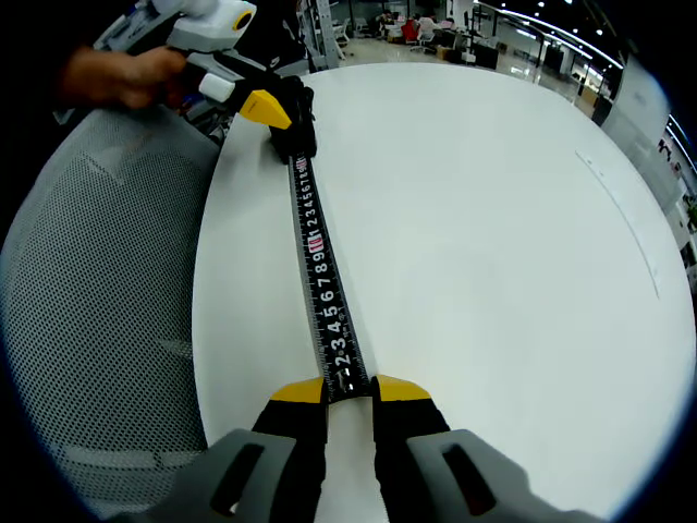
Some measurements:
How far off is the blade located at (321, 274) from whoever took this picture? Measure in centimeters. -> Looks like 15 cm.
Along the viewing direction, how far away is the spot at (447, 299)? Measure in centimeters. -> About 15 cm from the camera.
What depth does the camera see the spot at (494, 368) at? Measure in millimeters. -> Close to 120 mm.
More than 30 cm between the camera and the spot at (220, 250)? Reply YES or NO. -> NO
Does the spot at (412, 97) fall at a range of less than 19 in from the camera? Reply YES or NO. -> YES
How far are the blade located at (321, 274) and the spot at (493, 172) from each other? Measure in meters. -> Straight line: 0.21 m.
